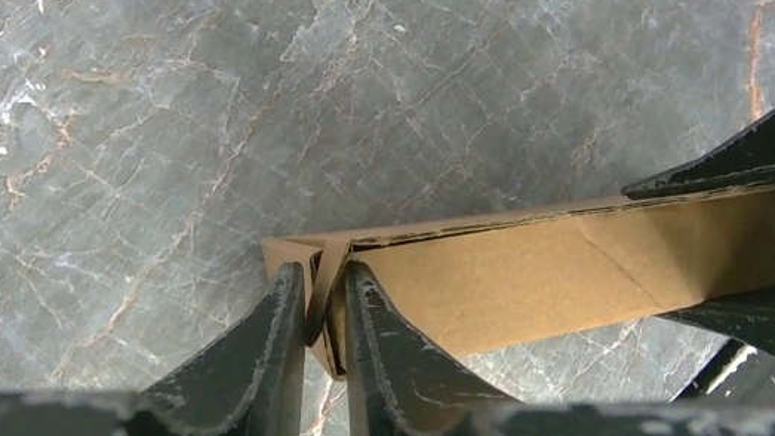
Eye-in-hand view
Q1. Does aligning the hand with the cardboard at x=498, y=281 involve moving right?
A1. Yes

